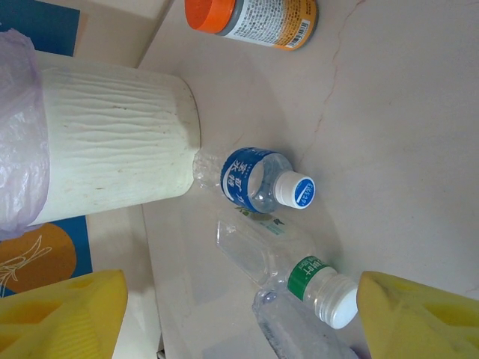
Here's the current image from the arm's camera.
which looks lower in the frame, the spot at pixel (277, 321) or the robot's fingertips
The spot at pixel (277, 321).

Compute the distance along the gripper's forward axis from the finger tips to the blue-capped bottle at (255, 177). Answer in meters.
0.173m.

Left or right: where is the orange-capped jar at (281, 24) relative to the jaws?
Right.

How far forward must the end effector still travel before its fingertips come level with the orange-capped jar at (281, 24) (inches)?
8.2in.

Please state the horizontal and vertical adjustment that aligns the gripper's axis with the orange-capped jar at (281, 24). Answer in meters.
0.033m right, then 0.078m up.

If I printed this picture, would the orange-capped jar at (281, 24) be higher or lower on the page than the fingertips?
Higher.

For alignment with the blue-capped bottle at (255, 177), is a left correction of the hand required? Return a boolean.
False

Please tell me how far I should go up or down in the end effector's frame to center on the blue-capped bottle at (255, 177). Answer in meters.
0.048m down.

